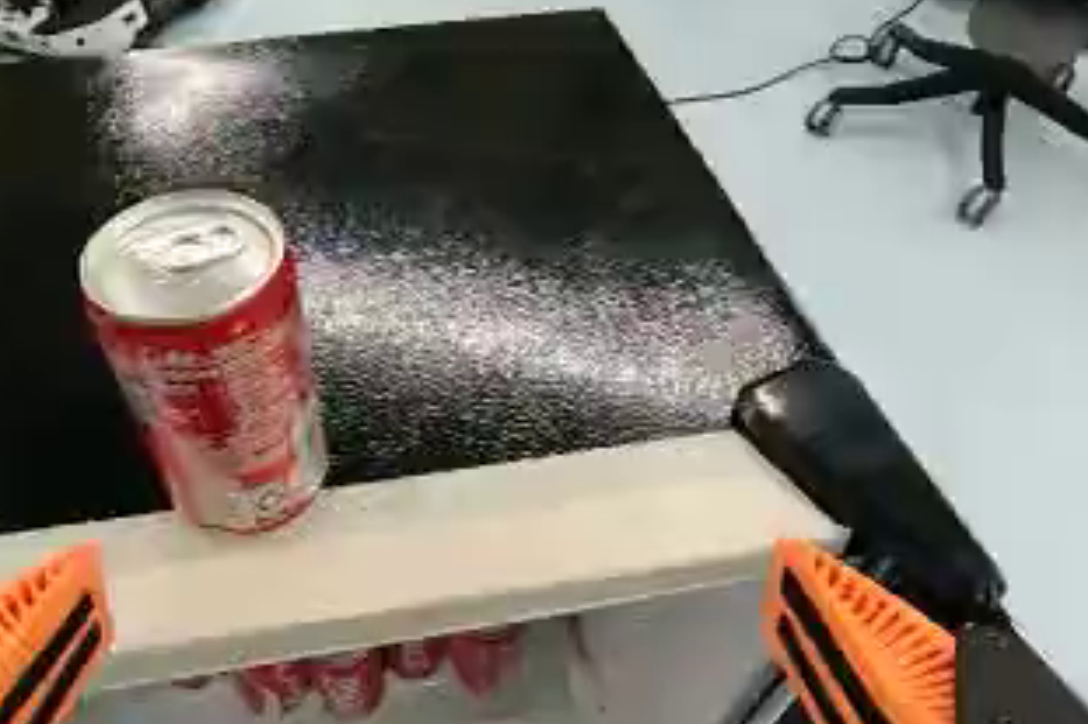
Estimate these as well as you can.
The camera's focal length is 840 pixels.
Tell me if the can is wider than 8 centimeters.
No.
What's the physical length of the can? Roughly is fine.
11 centimeters.
